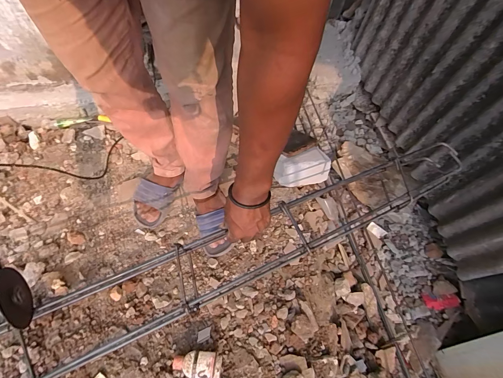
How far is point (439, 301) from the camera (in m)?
1.012
